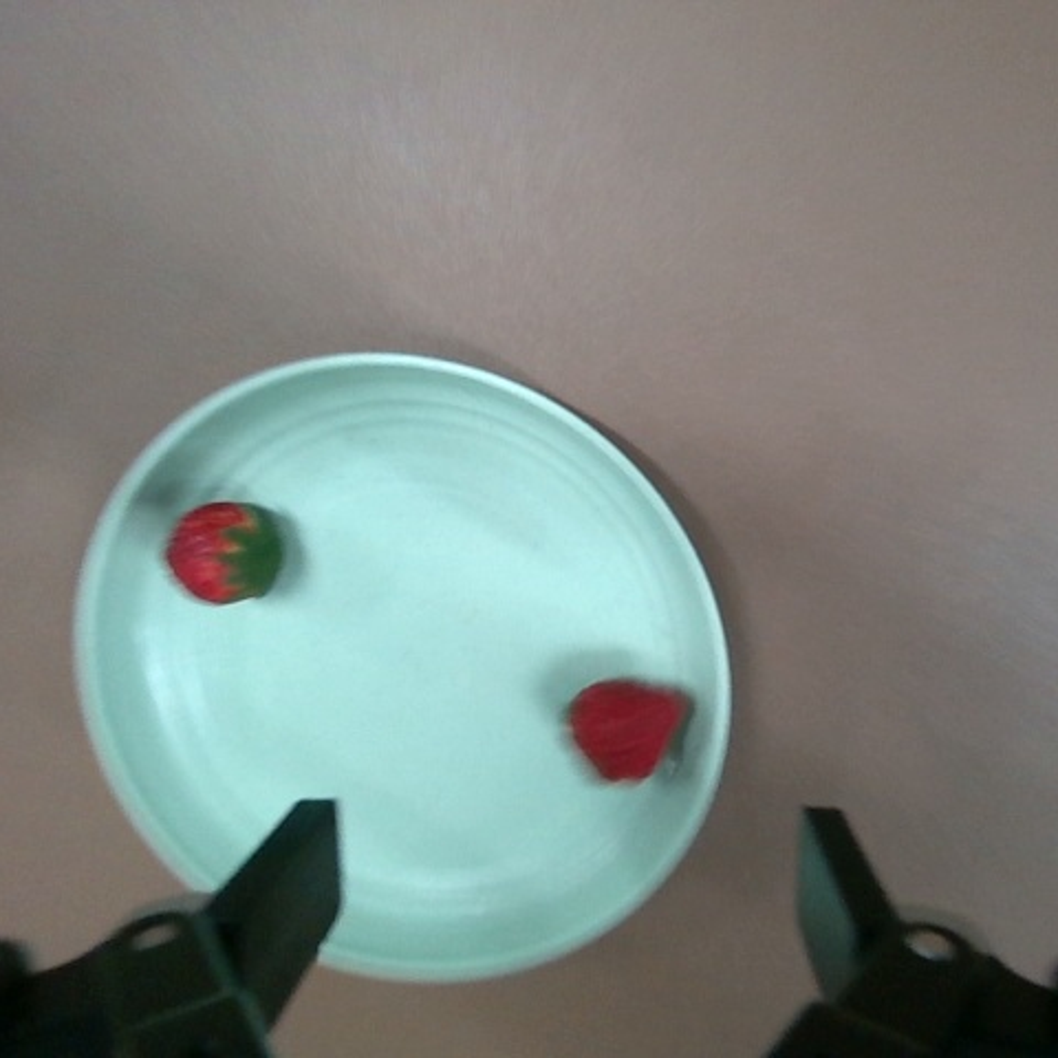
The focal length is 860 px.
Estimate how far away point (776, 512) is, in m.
0.26
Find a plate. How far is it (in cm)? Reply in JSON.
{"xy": [419, 662], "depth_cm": 27.7}
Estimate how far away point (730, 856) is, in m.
0.29
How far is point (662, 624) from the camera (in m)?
0.26
